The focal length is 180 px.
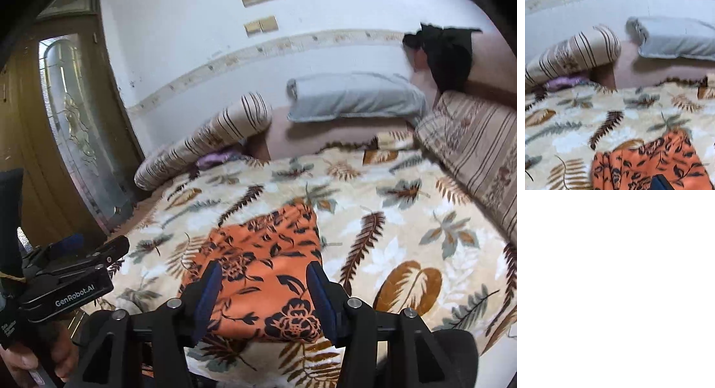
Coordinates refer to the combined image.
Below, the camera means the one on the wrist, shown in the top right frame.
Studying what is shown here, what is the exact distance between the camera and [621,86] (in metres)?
0.85

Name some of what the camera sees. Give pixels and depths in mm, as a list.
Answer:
- grey pillow (686, 40): 750 mm
- leaf-print blanket (571, 127): 568 mm
- folded orange floral garment (640, 188): 288 mm

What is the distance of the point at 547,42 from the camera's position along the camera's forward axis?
41.24 inches

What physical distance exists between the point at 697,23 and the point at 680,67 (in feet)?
1.13

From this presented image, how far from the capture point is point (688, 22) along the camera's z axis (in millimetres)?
911

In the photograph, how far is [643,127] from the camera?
0.56 m

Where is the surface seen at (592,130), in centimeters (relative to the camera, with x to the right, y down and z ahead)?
(-8.9, 11.3, 55.7)

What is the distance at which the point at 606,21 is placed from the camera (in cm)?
102.7

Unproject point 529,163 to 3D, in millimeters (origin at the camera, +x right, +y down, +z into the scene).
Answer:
(-239, 180, 400)

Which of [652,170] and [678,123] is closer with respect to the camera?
[652,170]

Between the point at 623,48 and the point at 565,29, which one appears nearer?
the point at 623,48

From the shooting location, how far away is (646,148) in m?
0.40

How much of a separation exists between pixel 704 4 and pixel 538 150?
4.154 ft

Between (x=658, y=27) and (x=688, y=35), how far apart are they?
151 mm

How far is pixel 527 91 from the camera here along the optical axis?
77.9 cm

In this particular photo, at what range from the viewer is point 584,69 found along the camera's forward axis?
77.0 cm

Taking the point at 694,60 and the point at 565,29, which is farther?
the point at 565,29

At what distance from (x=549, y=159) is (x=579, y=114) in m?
0.25
